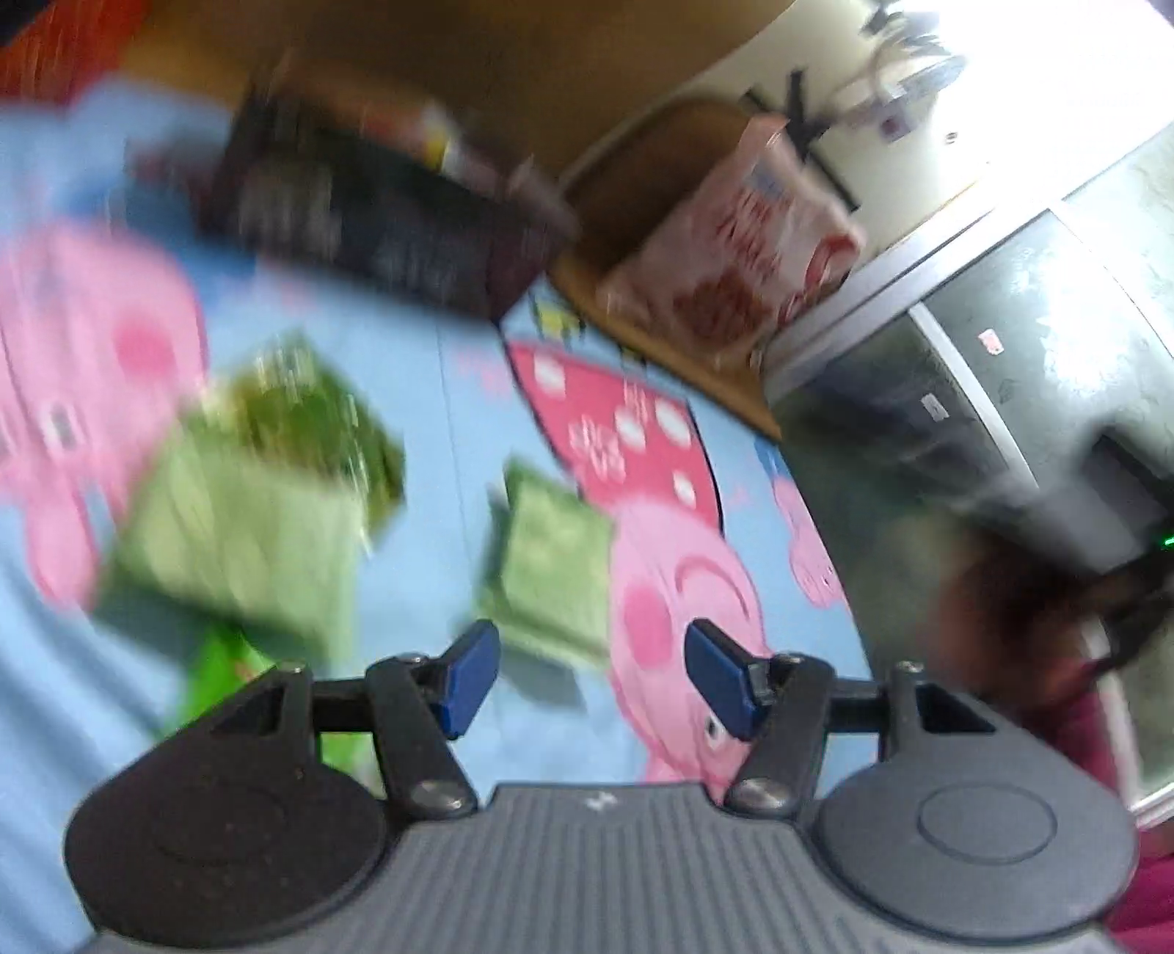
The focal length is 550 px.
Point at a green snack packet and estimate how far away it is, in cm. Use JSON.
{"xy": [547, 569], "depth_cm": 22.4}
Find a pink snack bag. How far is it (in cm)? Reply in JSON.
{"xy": [742, 257], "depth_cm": 43.5}
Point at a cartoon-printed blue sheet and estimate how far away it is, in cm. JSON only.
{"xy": [456, 412], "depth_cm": 25.4}
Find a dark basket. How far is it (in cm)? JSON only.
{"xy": [382, 228], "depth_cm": 22.9}
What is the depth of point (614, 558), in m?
0.280
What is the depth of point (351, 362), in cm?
22.0
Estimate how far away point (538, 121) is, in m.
0.366
